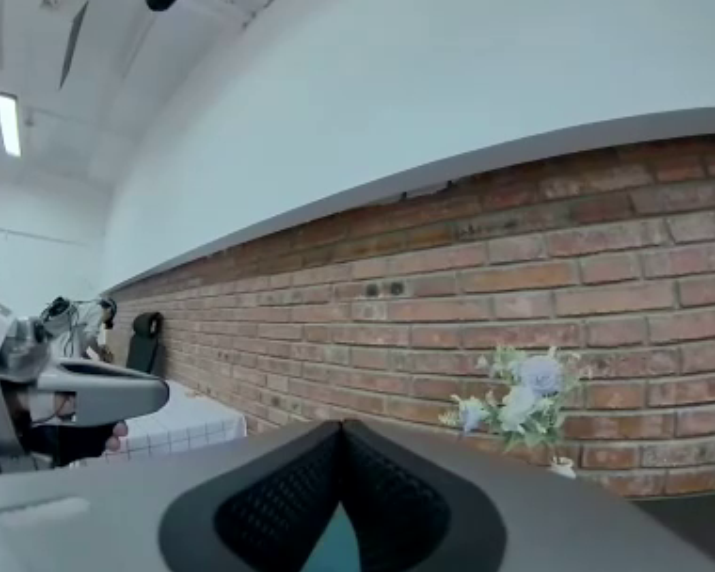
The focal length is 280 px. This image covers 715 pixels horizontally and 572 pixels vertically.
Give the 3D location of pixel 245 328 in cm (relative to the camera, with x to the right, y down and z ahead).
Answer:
(-42.1, 16.1, 101.8)

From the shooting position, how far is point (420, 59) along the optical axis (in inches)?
20.52

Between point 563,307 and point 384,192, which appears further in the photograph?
point 384,192

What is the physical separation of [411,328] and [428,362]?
8.6 cm

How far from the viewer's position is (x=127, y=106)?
189.7 cm

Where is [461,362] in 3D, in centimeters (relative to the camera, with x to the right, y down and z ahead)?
(22.0, 16.0, 57.3)

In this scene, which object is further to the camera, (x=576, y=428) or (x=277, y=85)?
(x=277, y=85)

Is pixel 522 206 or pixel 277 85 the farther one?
pixel 277 85

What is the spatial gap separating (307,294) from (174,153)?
140.5 centimetres

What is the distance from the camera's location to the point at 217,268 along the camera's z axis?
119.3 cm

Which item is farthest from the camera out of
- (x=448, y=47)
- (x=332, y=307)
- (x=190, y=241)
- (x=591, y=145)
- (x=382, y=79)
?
(x=190, y=241)

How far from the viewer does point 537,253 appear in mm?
505

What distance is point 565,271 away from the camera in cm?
47.2

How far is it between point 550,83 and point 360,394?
777 mm

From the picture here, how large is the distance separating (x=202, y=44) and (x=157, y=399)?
7.987ft

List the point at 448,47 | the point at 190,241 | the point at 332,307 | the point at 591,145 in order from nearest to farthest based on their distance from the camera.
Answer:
the point at 591,145 < the point at 448,47 < the point at 332,307 < the point at 190,241

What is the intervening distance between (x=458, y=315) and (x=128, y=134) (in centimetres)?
350.4

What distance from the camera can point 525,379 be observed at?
373 millimetres

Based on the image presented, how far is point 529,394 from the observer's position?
341 mm

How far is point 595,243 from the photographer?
1.448ft

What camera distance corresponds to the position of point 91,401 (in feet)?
0.454

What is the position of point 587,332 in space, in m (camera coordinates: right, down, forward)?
(0.420, 0.085, 0.439)

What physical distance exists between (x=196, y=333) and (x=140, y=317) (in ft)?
2.320
